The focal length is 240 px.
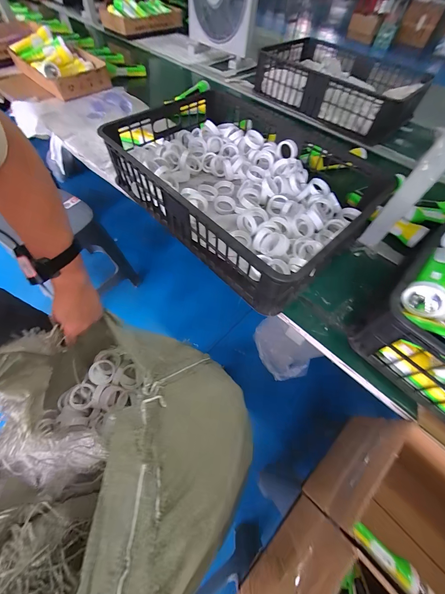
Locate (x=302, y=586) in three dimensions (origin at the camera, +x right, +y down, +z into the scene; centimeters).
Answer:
(11.1, 40.2, 35.5)

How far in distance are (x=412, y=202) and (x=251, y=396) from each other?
955 mm

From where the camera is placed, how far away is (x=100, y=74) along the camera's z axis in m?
0.845

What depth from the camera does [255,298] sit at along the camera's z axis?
1.572 feet

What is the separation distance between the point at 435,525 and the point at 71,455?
2.471 ft

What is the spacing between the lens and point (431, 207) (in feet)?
1.983

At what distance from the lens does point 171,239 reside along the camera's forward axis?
4.433 ft

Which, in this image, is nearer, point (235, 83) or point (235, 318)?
point (235, 83)

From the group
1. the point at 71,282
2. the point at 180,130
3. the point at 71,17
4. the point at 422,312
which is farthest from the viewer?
the point at 71,17

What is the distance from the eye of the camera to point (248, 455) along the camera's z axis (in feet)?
1.829

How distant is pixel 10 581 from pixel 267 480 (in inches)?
33.96

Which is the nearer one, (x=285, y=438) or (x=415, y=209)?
(x=415, y=209)

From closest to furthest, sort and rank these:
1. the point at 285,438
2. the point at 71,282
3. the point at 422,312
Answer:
the point at 422,312 → the point at 71,282 → the point at 285,438

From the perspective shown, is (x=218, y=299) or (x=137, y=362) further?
(x=218, y=299)

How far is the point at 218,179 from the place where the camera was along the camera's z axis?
666 millimetres

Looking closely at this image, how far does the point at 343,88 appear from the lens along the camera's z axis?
29.31 inches

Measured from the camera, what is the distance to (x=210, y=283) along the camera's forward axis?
1461 mm

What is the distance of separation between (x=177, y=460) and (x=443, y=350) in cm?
40.3

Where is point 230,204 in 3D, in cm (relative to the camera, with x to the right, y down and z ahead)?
(2.1, -24.1, 61.4)

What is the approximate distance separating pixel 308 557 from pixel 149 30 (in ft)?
6.153

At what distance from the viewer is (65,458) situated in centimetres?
45.1

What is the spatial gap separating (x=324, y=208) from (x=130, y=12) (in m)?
1.492

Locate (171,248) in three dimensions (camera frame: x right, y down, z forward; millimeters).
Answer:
(-297, -288, 1395)
